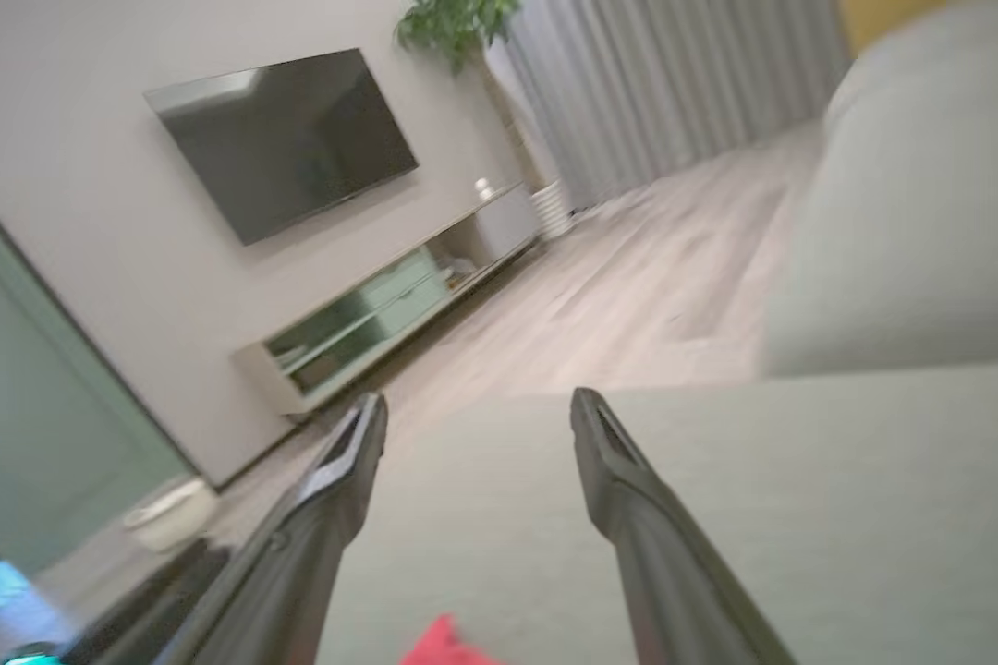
> Quick one: is the wall television under 1.7m wide?
yes
> camera to the wall television distance pls
(Unit: meters)
2.21
